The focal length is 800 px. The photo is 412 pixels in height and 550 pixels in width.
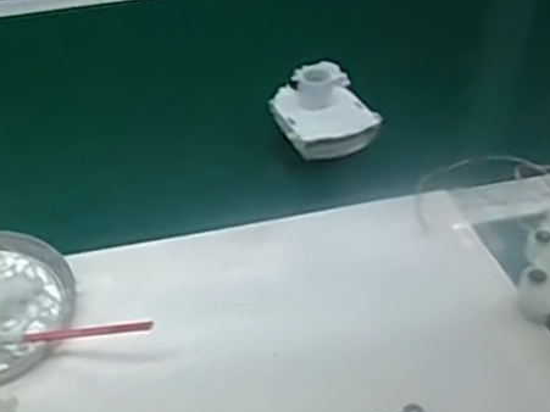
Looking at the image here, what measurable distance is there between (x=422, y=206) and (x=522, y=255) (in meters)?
0.08

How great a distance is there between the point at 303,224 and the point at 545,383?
184mm

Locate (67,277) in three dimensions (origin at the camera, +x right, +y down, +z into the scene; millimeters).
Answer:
(-138, 47, 517)

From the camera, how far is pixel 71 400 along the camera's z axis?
1.546 ft

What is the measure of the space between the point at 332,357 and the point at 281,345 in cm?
3.1

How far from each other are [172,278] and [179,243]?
0.098 feet

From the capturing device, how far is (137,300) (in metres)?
0.51

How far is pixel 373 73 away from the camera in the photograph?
1.06m

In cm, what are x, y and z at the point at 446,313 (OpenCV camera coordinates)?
(10.6, 6.8, 51.4)

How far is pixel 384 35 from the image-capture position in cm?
104.3

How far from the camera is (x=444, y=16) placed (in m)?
1.00

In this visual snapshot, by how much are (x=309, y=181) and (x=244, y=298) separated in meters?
0.67

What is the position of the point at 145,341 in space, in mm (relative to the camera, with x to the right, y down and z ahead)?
(-82, 85, 493)

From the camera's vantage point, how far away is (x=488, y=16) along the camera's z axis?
987 millimetres

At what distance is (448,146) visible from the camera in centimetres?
106.8

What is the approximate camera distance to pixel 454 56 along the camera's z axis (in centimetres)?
102.5

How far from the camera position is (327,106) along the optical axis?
633 mm

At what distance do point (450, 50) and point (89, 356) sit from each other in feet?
2.26
